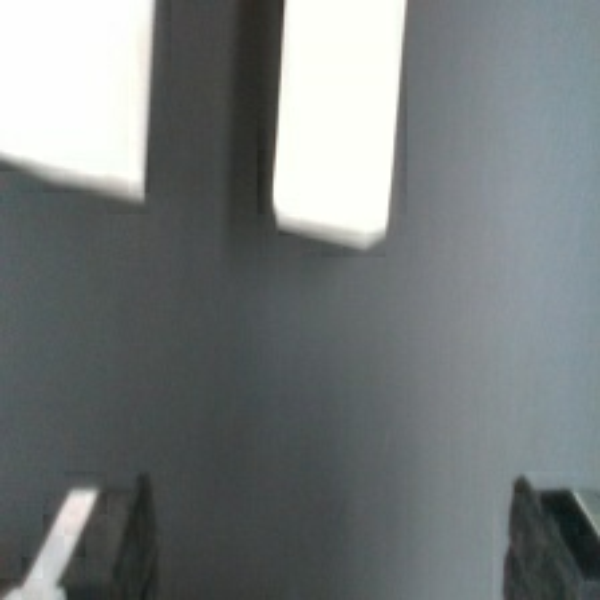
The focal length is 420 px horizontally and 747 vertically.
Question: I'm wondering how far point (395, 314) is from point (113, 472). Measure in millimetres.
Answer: Roughly 97 millimetres.

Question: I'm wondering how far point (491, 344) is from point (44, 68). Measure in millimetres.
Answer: Roughly 140 millimetres.

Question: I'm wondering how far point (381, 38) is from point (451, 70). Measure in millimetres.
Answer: Roughly 43 millimetres.

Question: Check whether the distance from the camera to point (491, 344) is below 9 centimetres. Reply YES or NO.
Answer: NO

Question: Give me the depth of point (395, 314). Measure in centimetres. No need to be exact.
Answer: 14 centimetres, roughly.

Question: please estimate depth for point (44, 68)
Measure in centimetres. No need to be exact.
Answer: Roughly 11 centimetres from the viewpoint.

